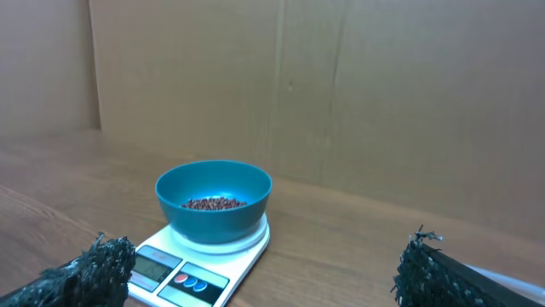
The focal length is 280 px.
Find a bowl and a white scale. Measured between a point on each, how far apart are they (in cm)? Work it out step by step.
Bowl: pixel (210, 178), depth ≈ 48.0 cm
White scale: pixel (190, 273), depth ≈ 34.4 cm
Difference in the image plane ≈ 10.6 cm
Depth difference = 48.0 - 34.4 = 13.6 cm
Straight-line distance = √(difference in the image plane² + depth difference²) = √(10.6² + 13.6²) = 17.2 cm
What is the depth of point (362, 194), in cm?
62.1
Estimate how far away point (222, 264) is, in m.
0.358
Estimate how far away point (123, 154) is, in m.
0.772
